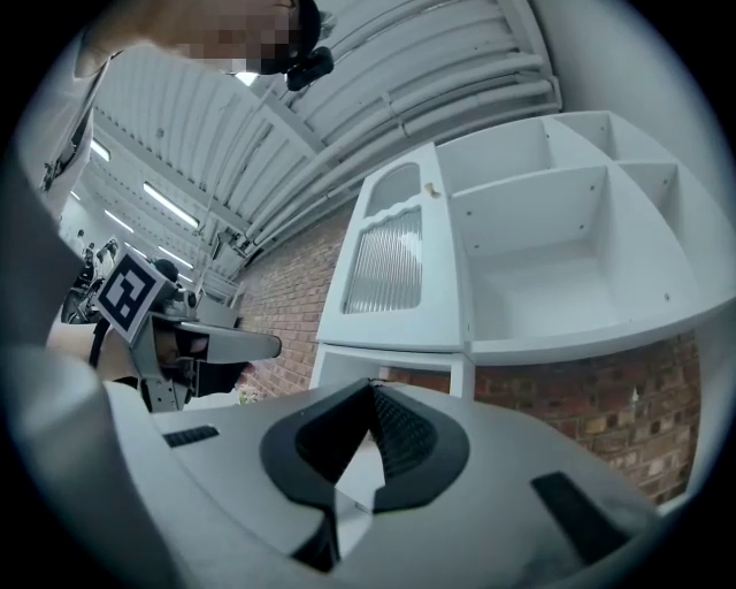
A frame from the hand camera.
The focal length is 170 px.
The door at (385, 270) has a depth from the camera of 35.1 cm.
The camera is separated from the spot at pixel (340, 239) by 118.6 cm.
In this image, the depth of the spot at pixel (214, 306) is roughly 157.9 cm.
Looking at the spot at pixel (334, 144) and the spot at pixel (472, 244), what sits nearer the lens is the spot at pixel (472, 244).
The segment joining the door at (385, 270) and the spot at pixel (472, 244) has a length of 29.1 cm.
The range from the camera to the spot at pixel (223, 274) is 377.2 cm.
